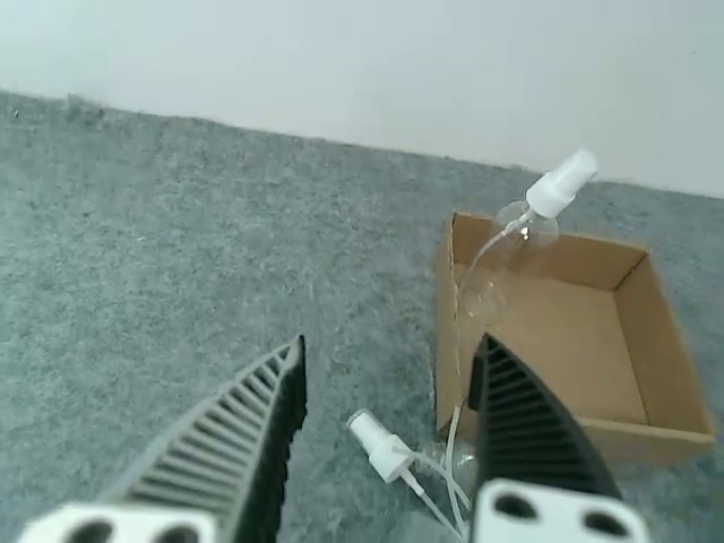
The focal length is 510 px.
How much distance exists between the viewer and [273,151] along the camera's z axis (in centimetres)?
46.5

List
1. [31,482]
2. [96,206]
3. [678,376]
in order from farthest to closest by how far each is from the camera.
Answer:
[96,206] > [678,376] > [31,482]

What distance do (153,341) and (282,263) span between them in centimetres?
10.7

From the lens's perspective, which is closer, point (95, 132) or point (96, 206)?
point (96, 206)

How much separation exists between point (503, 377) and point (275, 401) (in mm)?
48

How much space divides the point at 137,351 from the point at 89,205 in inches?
5.37

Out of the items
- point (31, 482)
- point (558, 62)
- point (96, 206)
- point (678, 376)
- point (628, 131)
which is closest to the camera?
point (31, 482)

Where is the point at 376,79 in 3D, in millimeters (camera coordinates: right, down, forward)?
(13, -167, 440)

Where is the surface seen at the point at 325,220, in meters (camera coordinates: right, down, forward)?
(-0.029, -0.045, 0.422)

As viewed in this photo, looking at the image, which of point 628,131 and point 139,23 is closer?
point 139,23

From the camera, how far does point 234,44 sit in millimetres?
415

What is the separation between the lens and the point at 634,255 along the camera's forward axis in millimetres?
393

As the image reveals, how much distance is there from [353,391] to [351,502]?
6.7 cm

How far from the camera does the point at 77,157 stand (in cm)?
41.5

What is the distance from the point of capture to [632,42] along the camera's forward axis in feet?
1.36

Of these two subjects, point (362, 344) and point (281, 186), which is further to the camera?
point (281, 186)

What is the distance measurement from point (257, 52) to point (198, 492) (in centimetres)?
40.8

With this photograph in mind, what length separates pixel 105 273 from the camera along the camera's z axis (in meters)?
0.35

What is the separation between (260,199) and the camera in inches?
16.65

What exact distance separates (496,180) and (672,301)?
0.19m

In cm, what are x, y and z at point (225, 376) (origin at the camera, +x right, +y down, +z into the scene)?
(-8.4, 6.4, 32.0)

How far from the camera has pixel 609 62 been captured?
0.43m

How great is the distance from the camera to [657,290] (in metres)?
0.38
